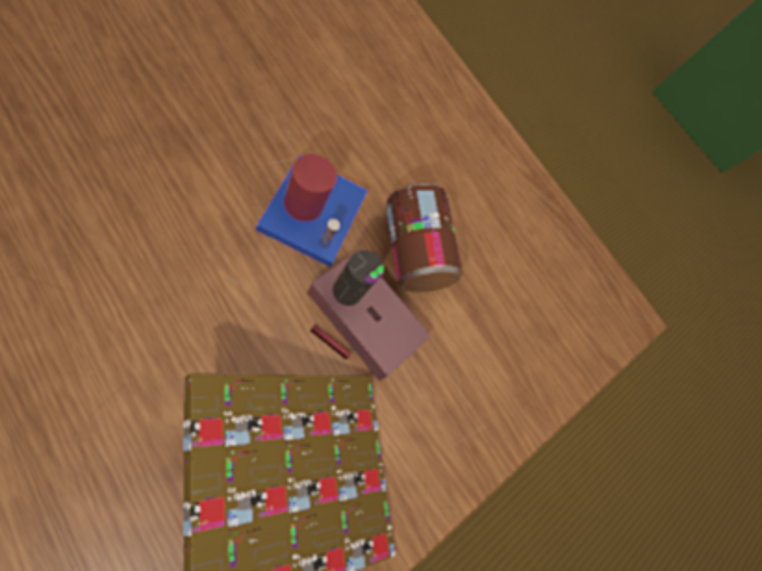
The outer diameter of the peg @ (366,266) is 3.4 centimetres.
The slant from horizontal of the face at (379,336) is 0 degrees.
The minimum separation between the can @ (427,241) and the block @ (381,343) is 1.2 centimetres.
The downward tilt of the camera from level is 63 degrees.
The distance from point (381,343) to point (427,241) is 11.9 centimetres.
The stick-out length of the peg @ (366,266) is 6.9 centimetres.
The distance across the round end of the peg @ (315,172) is 4.6 centimetres.
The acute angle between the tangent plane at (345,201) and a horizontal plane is 0 degrees.
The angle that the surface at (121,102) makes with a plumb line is 90 degrees.
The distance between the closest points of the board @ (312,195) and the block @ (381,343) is 0.8 centimetres.
